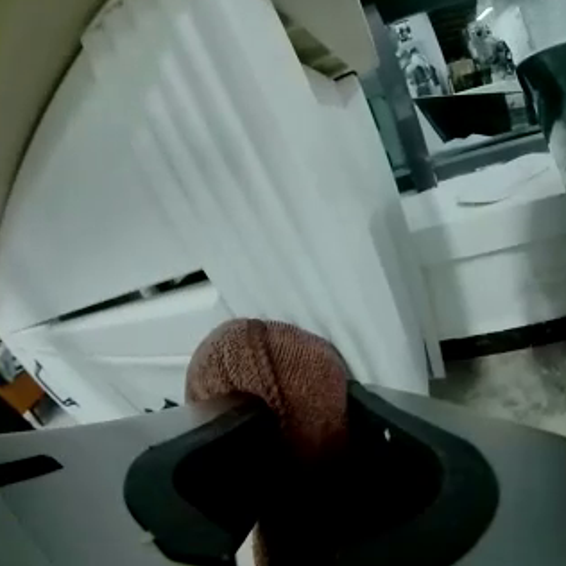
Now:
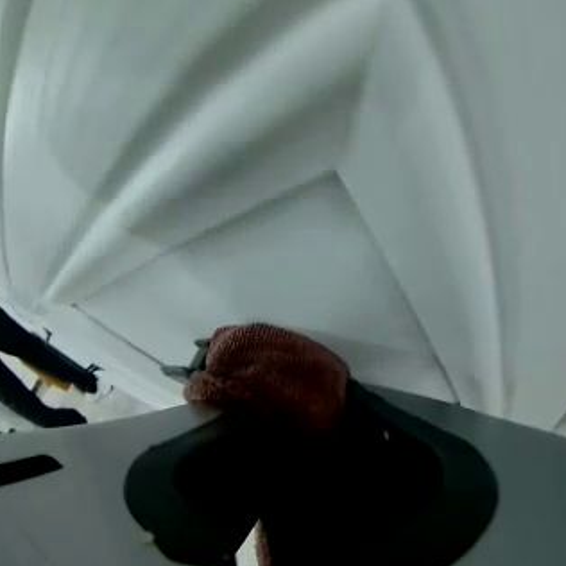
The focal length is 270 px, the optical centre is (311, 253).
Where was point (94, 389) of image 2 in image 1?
[48, 420]
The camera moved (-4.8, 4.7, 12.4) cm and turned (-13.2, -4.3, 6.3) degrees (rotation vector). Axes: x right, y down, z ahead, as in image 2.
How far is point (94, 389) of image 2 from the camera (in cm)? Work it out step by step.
Match in image 1: (48, 420)
Lens distortion: too large to triangulate
Depth ≈ 144.0 cm
